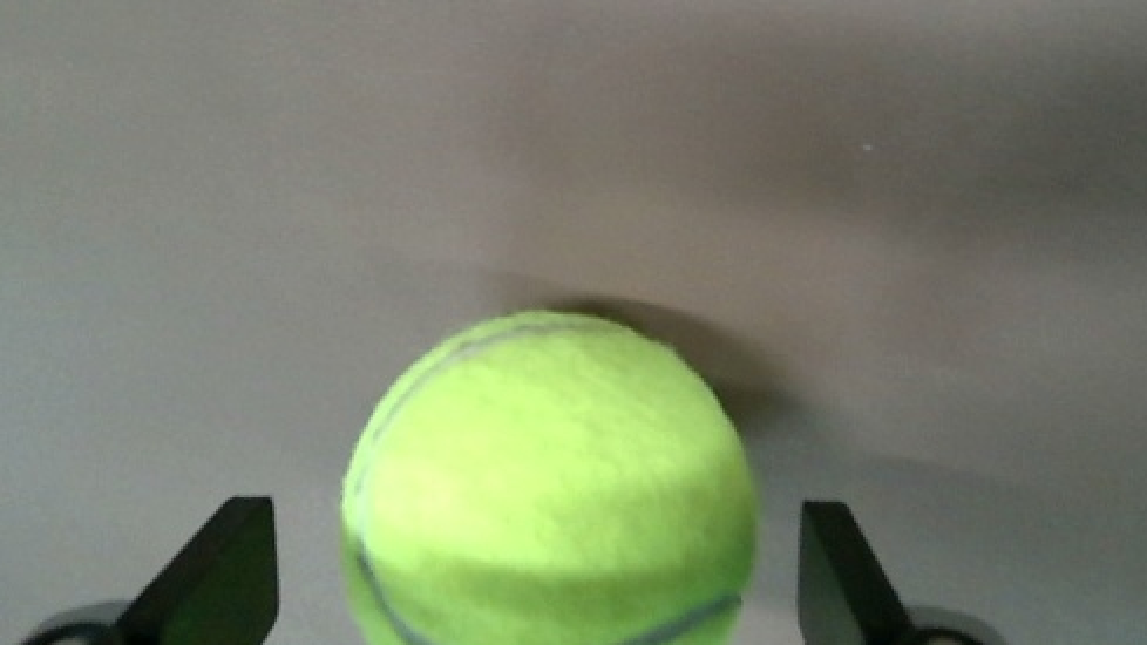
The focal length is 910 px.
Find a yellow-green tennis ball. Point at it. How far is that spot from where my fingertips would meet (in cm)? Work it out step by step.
Where the fingertips would meet: pixel (546, 521), depth ≈ 16.4 cm
Yellow-green tennis ball: pixel (550, 503), depth ≈ 13.0 cm
Ahead = object depth - fingertip depth = 13.0 - 16.4 = -3.4 cm
Right of the fingertips ≈ 0.3 cm
Down from the fingertips ≈ -1.5 cm
Straight-line distance = √(ahead² + right² + down²) = √((-3.4)² + 0.3² + (-1.5)²) = 3.7 cm
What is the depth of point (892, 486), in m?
0.162
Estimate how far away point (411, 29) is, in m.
0.151
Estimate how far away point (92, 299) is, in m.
0.197
